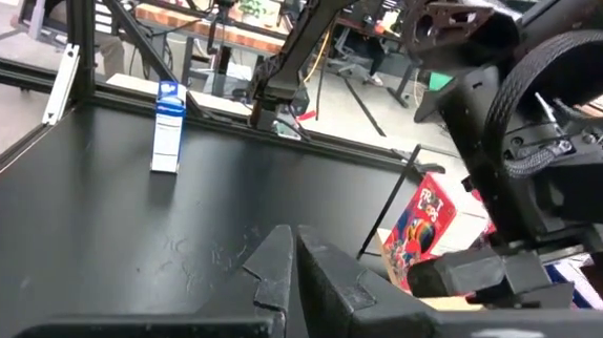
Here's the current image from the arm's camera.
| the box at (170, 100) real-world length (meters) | 0.136 |
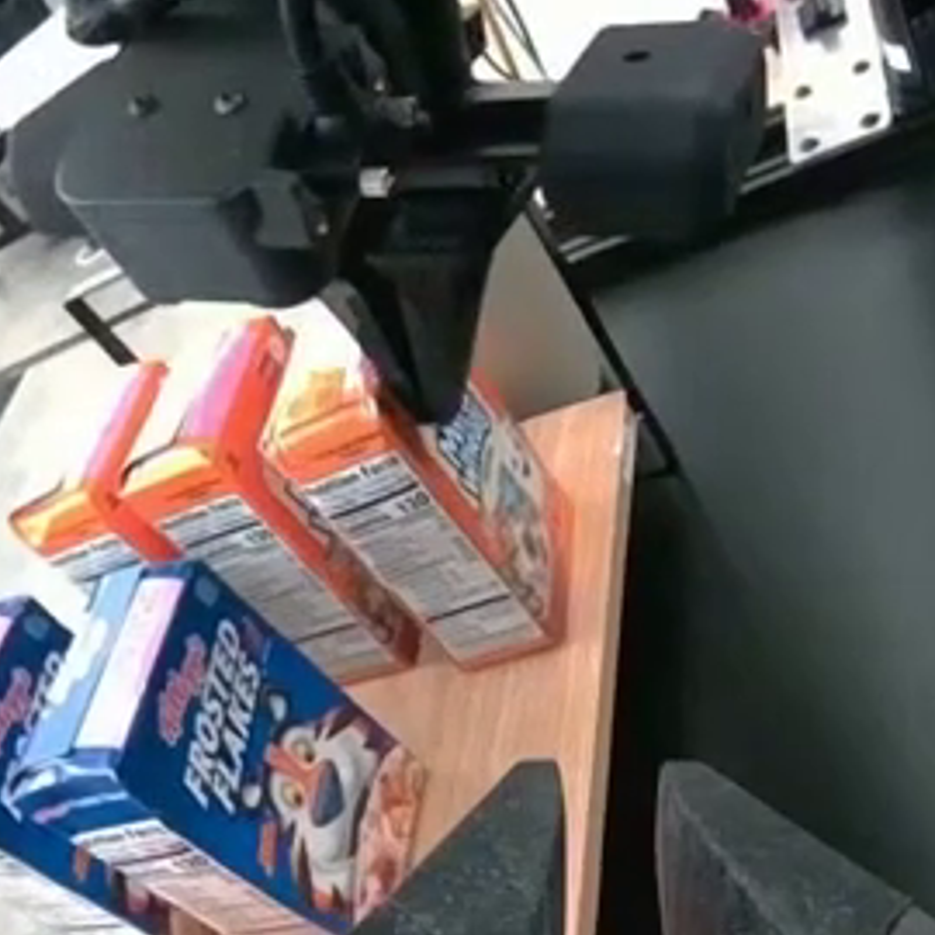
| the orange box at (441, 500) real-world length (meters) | 0.127 |
